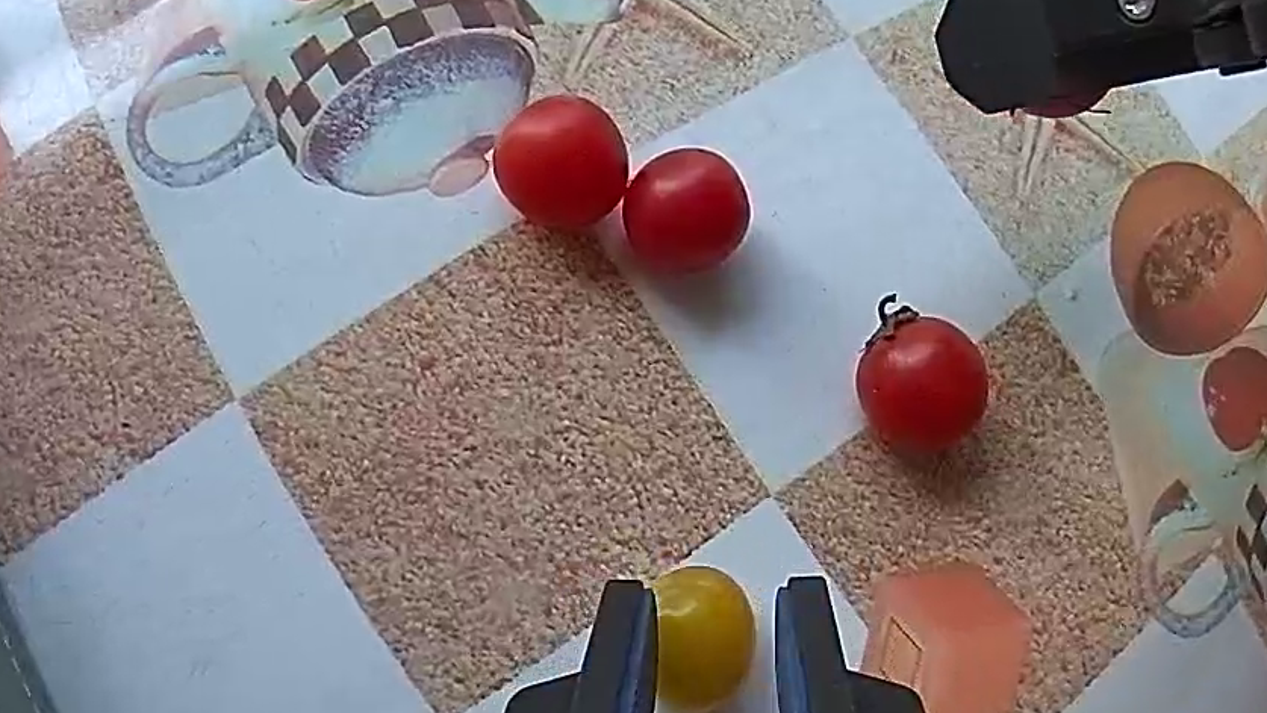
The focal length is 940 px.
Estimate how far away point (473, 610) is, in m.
0.14
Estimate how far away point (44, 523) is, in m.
0.12
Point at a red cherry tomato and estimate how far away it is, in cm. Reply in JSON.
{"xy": [924, 374], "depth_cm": 14.6}
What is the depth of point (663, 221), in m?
0.14
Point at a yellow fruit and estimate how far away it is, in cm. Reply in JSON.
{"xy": [706, 613], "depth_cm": 13.4}
